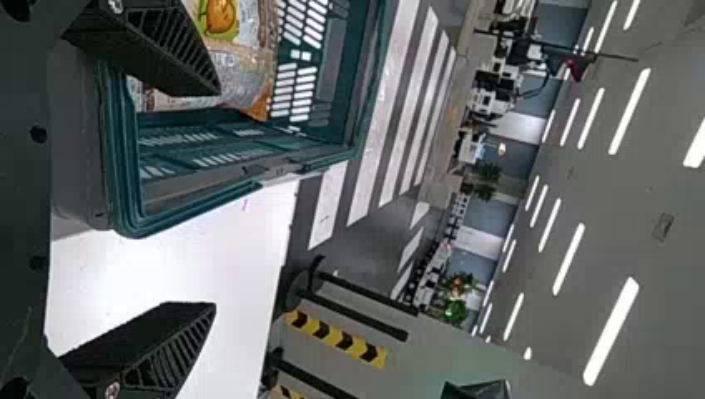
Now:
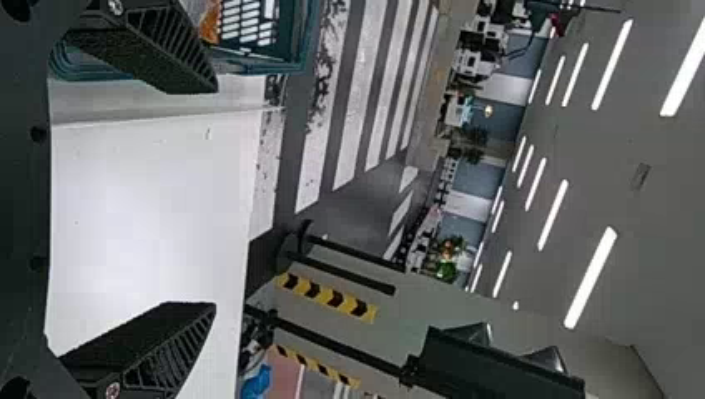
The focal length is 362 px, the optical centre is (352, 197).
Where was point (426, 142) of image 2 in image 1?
[439, 177]
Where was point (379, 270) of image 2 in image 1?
[391, 312]
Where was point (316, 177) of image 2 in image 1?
[331, 213]
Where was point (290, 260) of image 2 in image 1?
[299, 296]
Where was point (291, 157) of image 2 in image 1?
[308, 193]
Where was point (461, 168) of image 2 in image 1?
[472, 204]
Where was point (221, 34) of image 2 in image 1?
[271, 111]
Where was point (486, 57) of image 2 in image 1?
[501, 96]
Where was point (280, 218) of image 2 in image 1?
[293, 254]
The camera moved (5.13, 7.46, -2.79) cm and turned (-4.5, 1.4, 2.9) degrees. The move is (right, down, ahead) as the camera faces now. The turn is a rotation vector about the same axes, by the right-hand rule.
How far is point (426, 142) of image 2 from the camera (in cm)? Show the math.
Match in image 1: (439, 177)
Lens distortion: small
With the camera's turn undone = (439, 177) rotated by (4.5, -1.4, -2.9) degrees = (429, 144)
Disparity in x = 429 - 426 = 3 px, too small to triangulate
Depth by eye ~ 742.2 cm
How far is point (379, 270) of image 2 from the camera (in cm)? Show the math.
Match in image 1: (391, 312)
Lens distortion: small
With the camera's turn undone = (391, 312) rotated by (4.5, -1.4, -2.9) degrees = (386, 279)
Disparity in y = 279 - 270 = 9 px, too small to triangulate
Depth by eye ~ 328.7 cm
